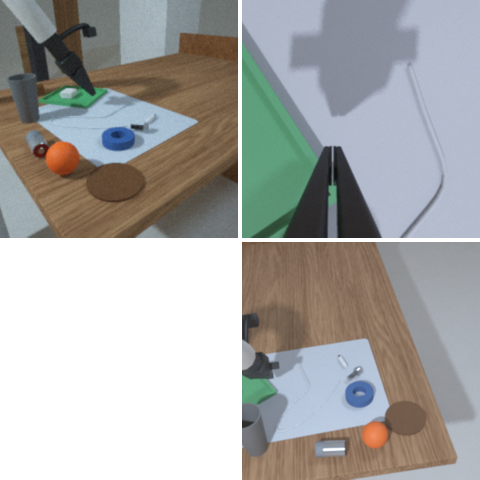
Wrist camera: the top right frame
<question>More than 10 centimeters between the camera and the spot at pixel 400,217?</question>
<answer>yes</answer>
<question>Can you estimate how far the spot at pixel 475,75 is from the spot at pixel 376,141 (cm)? Reply in plain English.</question>
<answer>9.6 centimeters</answer>
<question>How far from the camera would you say the spot at pixel 294,3 is (cm)? Reply in plain English.</question>
<answer>It's 18.8 centimeters away.</answer>
